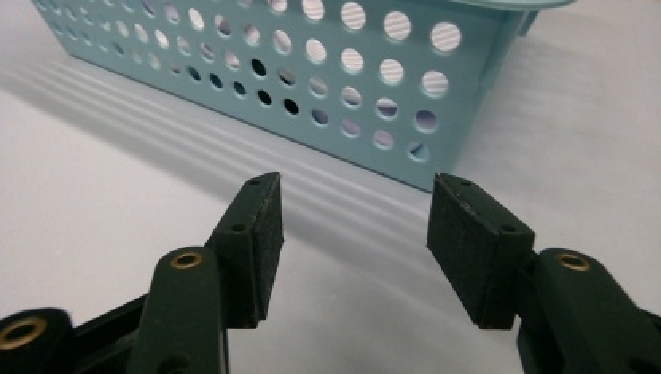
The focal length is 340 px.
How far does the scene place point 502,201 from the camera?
0.488ft

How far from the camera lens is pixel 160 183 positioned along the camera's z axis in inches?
6.12

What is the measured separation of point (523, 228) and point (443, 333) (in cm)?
5.8

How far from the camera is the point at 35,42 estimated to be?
0.248m

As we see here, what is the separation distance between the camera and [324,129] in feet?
0.506

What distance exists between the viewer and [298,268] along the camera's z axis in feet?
0.418

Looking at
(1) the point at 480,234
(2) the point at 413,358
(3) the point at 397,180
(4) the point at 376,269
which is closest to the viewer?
(1) the point at 480,234

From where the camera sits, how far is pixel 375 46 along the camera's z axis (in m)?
0.113

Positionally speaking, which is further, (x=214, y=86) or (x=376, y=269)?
(x=214, y=86)

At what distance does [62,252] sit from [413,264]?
13.6cm

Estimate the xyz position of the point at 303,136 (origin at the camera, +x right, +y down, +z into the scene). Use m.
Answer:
(-0.013, -0.024, 0.165)

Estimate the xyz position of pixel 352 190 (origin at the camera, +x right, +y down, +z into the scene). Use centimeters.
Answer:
(1.0, 0.1, 15.3)

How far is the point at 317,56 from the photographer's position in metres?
0.131

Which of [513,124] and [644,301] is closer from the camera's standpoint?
[644,301]

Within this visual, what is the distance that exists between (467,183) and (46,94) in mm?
243

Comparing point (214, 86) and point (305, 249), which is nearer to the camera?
point (305, 249)

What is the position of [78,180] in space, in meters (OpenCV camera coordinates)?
(-0.118, -0.003, 0.157)

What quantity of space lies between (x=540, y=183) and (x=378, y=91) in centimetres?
8.9

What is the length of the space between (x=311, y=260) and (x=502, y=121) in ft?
0.424

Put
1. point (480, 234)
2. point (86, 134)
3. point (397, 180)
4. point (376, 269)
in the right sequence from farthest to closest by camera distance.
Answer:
1. point (86, 134)
2. point (397, 180)
3. point (376, 269)
4. point (480, 234)

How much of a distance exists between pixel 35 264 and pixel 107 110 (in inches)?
3.88

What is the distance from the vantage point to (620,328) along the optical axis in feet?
0.160

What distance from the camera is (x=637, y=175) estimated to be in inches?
6.24
